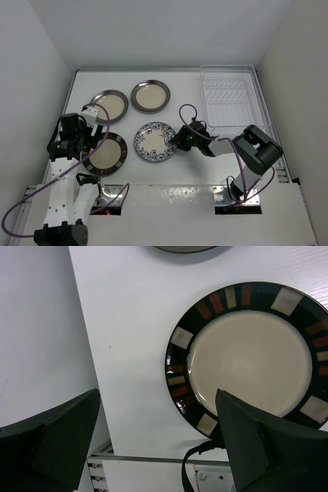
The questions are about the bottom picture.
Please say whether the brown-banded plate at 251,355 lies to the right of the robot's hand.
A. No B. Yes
B
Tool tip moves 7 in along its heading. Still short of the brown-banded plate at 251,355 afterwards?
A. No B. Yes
A
